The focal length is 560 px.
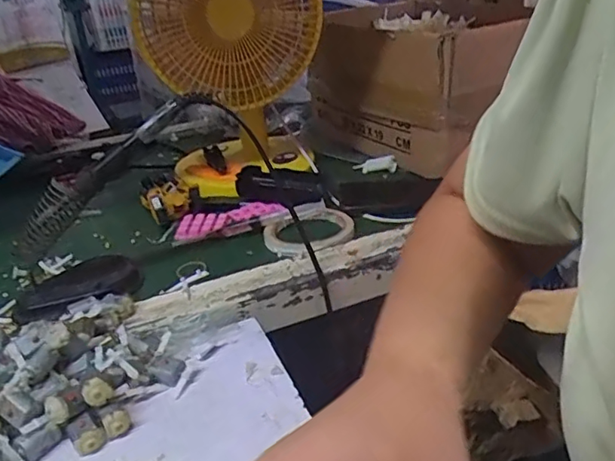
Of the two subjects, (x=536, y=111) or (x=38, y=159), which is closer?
(x=536, y=111)

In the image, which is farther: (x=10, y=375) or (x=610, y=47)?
(x=10, y=375)

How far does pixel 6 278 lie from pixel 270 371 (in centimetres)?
33.3

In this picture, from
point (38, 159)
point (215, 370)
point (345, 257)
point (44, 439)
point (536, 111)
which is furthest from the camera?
point (38, 159)

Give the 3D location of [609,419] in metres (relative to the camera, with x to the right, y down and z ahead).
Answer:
(0.117, 0.074, 0.216)

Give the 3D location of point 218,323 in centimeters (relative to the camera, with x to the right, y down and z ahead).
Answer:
(-7.7, 8.0, 47.8)

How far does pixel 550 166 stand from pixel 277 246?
327mm

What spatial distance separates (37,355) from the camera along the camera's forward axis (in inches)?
16.06

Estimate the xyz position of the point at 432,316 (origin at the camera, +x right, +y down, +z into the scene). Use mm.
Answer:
(62, 43, 275)

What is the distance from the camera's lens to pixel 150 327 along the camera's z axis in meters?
0.472

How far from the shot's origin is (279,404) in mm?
396

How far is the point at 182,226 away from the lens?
64.7cm

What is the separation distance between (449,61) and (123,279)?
42.7 cm

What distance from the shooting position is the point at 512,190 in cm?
30.3

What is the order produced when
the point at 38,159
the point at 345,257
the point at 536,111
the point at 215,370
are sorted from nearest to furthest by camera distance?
the point at 536,111 < the point at 215,370 < the point at 345,257 < the point at 38,159

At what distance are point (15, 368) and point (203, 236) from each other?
258 millimetres

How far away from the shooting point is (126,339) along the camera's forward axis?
0.451 m

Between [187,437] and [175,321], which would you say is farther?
[175,321]

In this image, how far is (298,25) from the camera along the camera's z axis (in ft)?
2.146

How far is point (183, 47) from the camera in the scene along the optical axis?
635mm

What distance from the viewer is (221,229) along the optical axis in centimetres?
63.1

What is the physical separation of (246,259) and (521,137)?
0.354m

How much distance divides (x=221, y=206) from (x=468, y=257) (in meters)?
0.405
